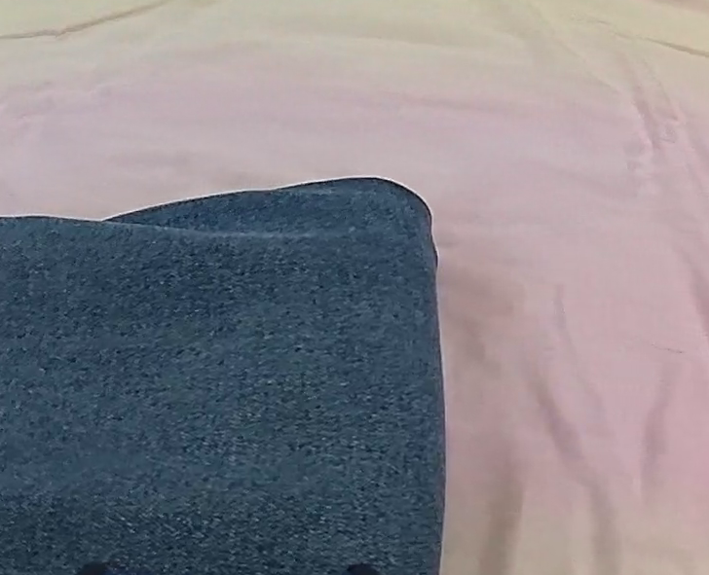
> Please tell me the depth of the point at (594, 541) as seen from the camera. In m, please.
0.217 m
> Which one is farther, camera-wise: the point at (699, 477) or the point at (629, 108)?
the point at (629, 108)
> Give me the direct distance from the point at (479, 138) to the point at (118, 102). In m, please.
0.207 m
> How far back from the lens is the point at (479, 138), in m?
0.367 m
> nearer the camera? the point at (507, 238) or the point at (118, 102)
the point at (507, 238)
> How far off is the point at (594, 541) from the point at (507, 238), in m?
0.141 m
